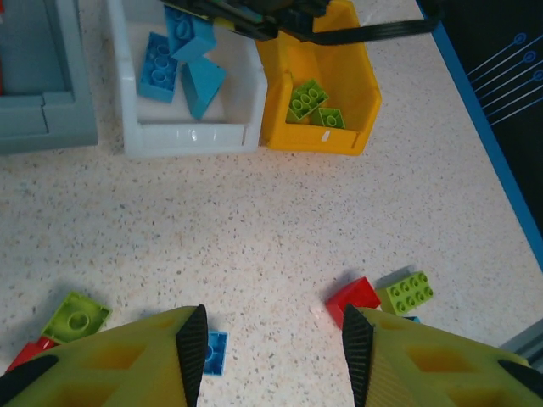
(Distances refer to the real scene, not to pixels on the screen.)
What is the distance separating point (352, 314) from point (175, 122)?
0.289m

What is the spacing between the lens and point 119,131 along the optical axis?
0.301 metres

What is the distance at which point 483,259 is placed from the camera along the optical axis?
0.463m

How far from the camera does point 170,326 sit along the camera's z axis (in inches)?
2.98

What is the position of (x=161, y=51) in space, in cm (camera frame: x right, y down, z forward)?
(-10.8, -14.9, 32.2)

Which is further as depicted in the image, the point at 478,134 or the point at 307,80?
the point at 478,134

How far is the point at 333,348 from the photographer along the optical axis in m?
0.321

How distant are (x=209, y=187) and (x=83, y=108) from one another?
12.7cm

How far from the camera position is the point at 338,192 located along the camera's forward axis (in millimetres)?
390

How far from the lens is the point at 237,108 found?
32.6 centimetres

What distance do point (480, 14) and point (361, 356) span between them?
0.751 meters

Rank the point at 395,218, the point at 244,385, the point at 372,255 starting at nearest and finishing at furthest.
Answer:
the point at 244,385
the point at 372,255
the point at 395,218

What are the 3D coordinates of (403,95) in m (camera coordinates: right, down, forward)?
(0.205, -0.167, 0.511)

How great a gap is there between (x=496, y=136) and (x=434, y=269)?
1.161ft

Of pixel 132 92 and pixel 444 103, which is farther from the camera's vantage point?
pixel 444 103

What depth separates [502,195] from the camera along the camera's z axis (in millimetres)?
537

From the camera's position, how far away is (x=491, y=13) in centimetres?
59.0
